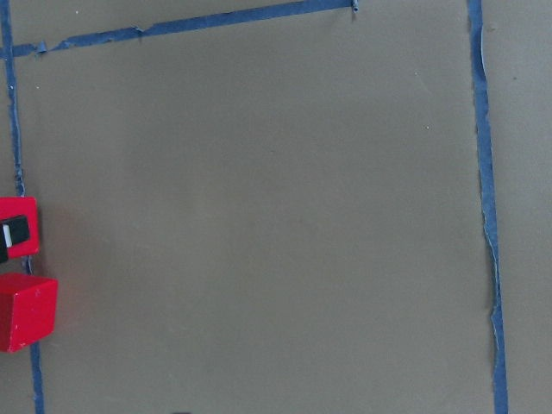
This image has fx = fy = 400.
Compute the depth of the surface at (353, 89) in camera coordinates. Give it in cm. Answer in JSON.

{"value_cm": 32.0}

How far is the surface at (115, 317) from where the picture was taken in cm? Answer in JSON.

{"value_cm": 35.2}

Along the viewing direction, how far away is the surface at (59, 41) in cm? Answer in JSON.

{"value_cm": 35.2}

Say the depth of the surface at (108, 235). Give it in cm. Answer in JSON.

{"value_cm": 35.1}

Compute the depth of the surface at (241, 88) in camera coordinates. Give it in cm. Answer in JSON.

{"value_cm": 33.2}

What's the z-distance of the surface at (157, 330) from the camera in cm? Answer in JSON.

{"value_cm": 34.7}

